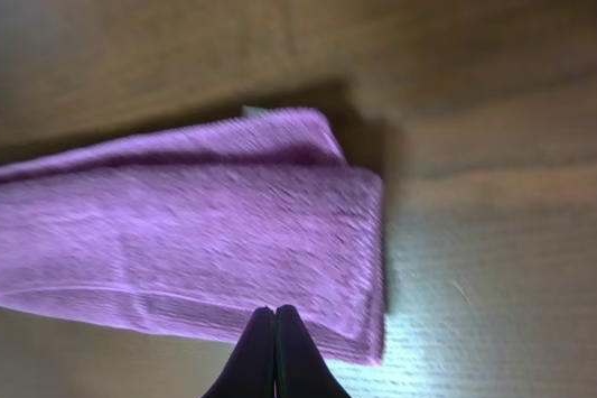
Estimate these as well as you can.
What side-to-side motion aligns the claw with the cloth at x=147, y=233 in inches? 2.7 inches left
How far does the TCP still need to travel forward to reach the level of the cloth at x=147, y=233 in inches? approximately 4.0 inches
